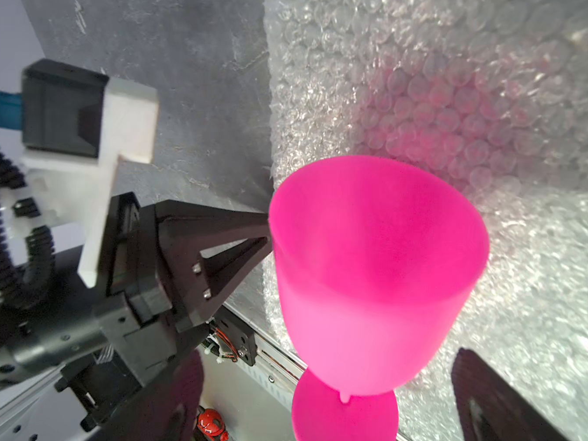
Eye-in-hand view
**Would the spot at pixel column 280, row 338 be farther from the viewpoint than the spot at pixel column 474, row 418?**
yes

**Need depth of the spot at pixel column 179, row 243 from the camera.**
17.4 centimetres

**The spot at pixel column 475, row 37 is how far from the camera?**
9.9 centimetres

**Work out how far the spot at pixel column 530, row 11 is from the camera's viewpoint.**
8.6 centimetres

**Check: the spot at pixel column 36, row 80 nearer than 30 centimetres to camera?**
yes

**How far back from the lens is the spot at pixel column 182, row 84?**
23.2 centimetres

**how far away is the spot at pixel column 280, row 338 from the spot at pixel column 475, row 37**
29.8 centimetres

